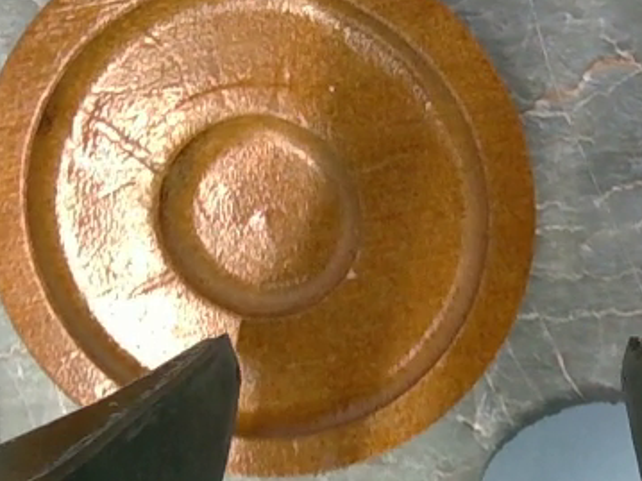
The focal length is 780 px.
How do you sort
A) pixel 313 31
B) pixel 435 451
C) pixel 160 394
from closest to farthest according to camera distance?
1. pixel 160 394
2. pixel 313 31
3. pixel 435 451

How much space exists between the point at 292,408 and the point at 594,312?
6.7 cm

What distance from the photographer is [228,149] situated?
0.157 m

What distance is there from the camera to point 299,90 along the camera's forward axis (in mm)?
151

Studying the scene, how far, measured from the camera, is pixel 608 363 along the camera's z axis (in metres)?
0.160

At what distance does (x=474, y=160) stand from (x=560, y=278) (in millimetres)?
34

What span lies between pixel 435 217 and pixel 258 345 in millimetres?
46

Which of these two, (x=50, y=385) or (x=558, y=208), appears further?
(x=50, y=385)

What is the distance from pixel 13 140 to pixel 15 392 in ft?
0.193

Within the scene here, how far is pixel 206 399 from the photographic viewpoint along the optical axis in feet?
0.432

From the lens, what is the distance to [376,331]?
158 millimetres

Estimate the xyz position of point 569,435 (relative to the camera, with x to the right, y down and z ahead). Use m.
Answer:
(0.055, 0.043, 0.163)

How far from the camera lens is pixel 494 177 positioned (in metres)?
0.145

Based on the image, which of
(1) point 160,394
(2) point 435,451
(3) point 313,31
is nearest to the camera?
(1) point 160,394

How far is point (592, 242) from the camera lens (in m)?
0.155

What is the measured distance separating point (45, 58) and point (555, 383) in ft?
0.398

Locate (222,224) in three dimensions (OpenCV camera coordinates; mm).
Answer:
(-19, -3, 161)

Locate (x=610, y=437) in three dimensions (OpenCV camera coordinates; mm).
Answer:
(64, 43, 161)

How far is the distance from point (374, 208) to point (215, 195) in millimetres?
32

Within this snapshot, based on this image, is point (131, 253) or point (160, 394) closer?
point (160, 394)

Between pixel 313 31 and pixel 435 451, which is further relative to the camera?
pixel 435 451

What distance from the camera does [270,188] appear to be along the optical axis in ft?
0.518

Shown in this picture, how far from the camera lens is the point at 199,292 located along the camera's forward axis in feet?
0.535
